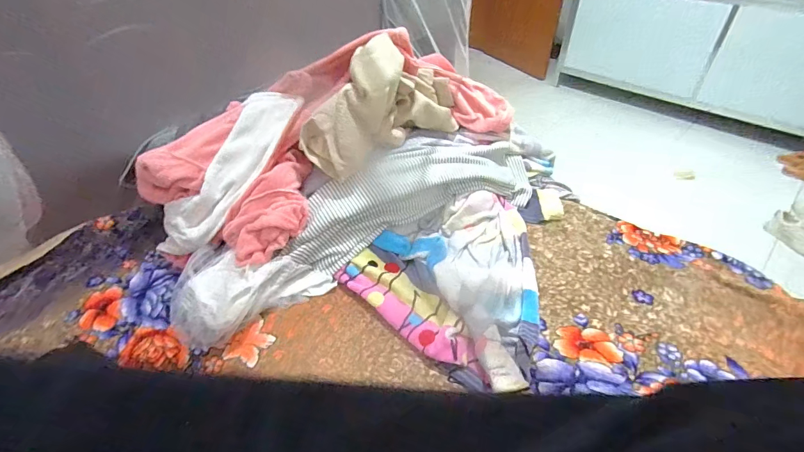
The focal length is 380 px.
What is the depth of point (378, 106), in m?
0.748
